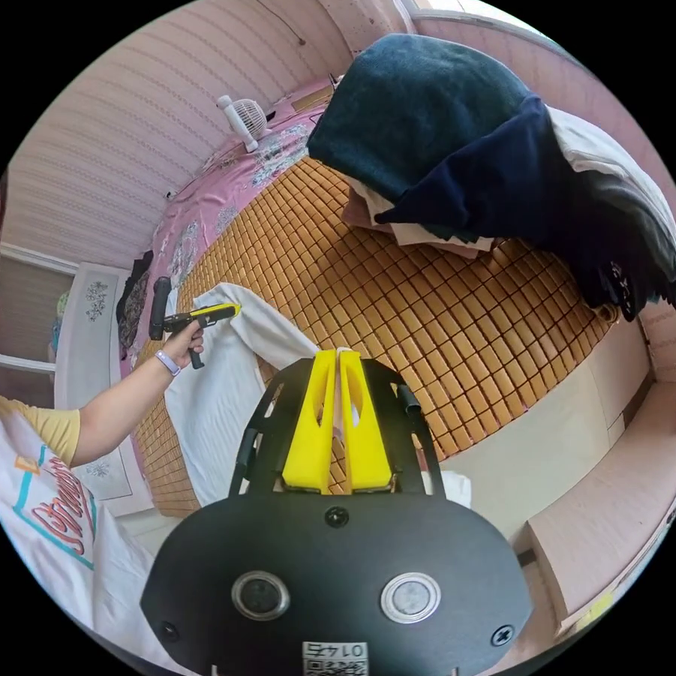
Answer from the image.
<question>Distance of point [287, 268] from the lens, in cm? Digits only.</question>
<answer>47.2</answer>
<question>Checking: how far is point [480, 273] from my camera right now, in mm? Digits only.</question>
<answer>301</answer>
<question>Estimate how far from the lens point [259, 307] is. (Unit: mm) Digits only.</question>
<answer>472</answer>
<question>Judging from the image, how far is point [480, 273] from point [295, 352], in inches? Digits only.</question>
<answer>14.6</answer>
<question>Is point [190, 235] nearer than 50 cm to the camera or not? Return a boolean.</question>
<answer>false</answer>
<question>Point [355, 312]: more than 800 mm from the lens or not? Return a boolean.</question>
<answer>false</answer>
